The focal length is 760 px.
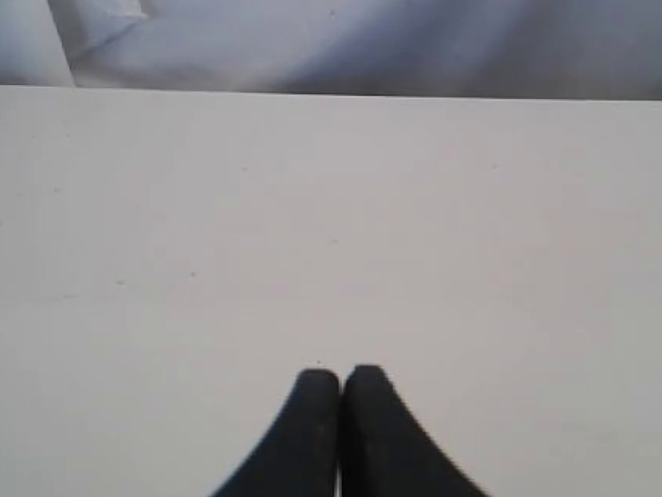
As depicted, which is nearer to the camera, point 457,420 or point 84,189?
point 457,420

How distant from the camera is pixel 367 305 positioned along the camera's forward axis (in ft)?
1.417

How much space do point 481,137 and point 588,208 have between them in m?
0.126

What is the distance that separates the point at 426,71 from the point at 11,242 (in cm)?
49.9

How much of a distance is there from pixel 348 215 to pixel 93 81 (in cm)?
48.7

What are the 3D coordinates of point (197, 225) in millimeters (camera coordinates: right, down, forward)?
(-89, -15, 506)

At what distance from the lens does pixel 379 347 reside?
1.319 feet

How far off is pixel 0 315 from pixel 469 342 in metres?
0.259

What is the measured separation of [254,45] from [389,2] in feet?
0.495

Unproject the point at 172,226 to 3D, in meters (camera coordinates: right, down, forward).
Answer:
(-0.105, -0.014, 0.504)

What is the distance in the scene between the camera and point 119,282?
0.453 meters

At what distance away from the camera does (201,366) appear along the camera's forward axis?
0.392 metres

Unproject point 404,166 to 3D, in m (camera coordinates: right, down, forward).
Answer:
(0.056, -0.062, 0.575)

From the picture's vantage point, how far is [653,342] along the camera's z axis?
0.403 m

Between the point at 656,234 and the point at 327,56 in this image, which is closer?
the point at 656,234

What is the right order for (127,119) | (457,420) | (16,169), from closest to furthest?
(457,420) < (16,169) < (127,119)

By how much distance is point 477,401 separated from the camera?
36.9cm

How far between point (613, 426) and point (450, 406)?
75 mm

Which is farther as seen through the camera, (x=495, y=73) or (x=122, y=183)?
(x=495, y=73)

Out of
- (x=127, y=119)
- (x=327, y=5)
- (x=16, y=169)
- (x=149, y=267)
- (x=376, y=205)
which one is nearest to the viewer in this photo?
(x=149, y=267)

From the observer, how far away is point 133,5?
799 mm

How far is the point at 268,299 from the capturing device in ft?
1.438

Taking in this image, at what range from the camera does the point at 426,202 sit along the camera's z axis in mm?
529
